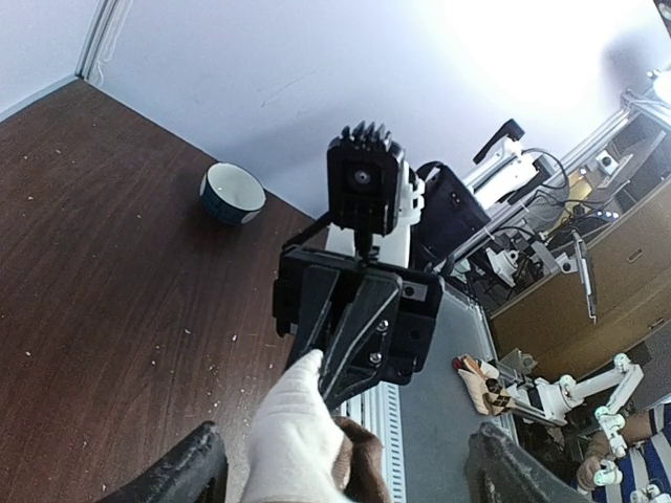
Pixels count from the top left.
How far away does the spot at <451, 144> sit from the point where this was shot?
[1] 140 cm
[2] 270 cm
[3] 73 cm
Answer:
[3]
closest to cam between the spot at <199, 148> and the spot at <259, 61>?
[1] the spot at <199, 148>
[2] the spot at <259, 61>
Answer:
[2]
How much distance separates the camera from the spot at <535, 300>?
[1] 661 cm
[2] 427 cm
[3] 276 cm
Answer:
[3]
i need the depth for the spot at <152, 199>
[1] 51 cm
[2] 35 cm
Answer:
[1]
